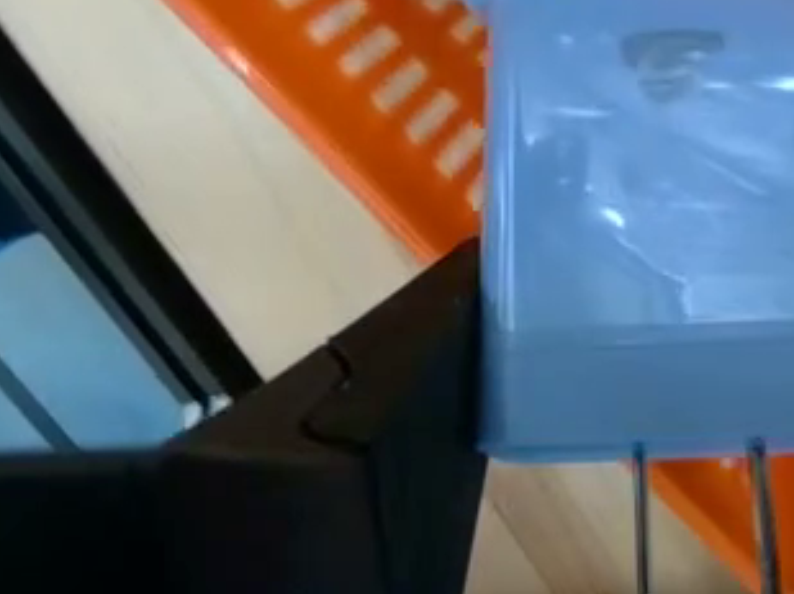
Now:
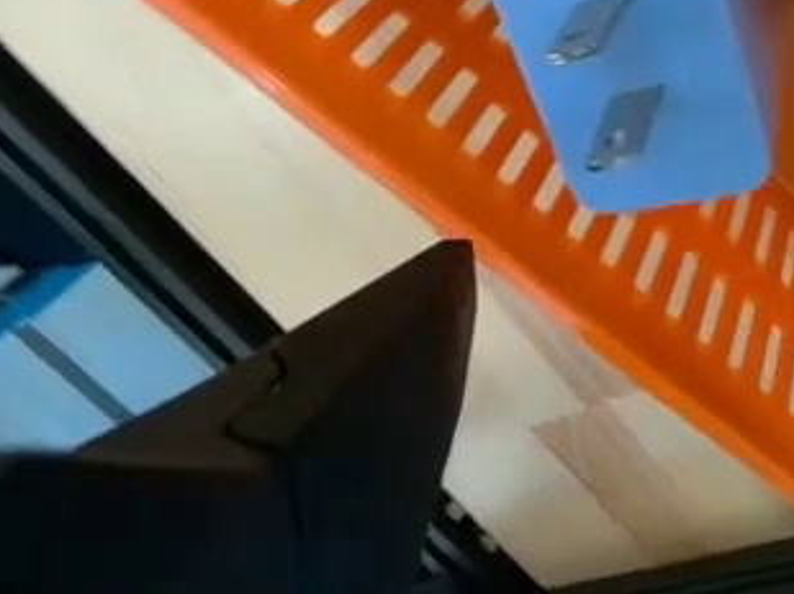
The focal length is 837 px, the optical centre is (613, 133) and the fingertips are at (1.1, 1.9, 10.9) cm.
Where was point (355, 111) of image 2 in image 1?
[366, 147]
